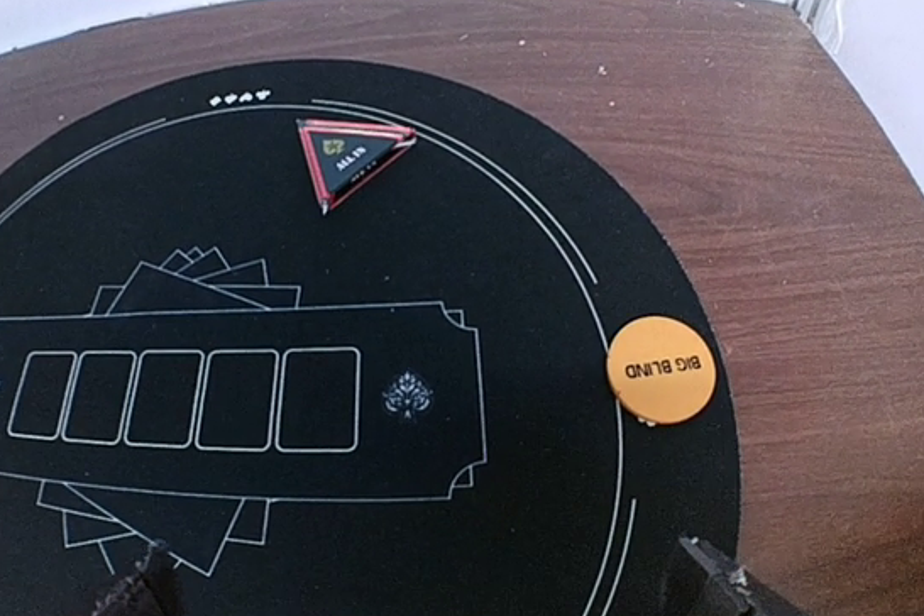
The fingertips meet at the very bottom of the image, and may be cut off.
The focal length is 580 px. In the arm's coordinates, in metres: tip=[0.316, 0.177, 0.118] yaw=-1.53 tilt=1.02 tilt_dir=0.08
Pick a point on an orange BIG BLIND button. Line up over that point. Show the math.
Orange BIG BLIND button: at (664, 371)
Spot straight below the gripper: (450, 610)
Error right in the picture: about 0.093 m
Error up in the picture: about 0.087 m
Picture right, in the arm's axes = (cos(yaw), sin(yaw)) = (cos(-1.53), sin(-1.53)) = (0.041, -0.999)
Picture up, in the arm's axes = (-sin(yaw), cos(yaw)) = (0.999, 0.041)
Move = error right * picture right + error up * picture up = 0.093 * (0.041, -0.999) + 0.087 * (0.999, 0.041) = (0.091, -0.089) m
New position = tip + move = (0.316, 0.177) + (0.091, -0.089) = (0.407, 0.088) m
Distance to move = sqrt(0.091^2 + (-0.089)^2) = 0.127 m
Lined up to begin with (within 0.02 m)? 0.127 >= 0.02, so no
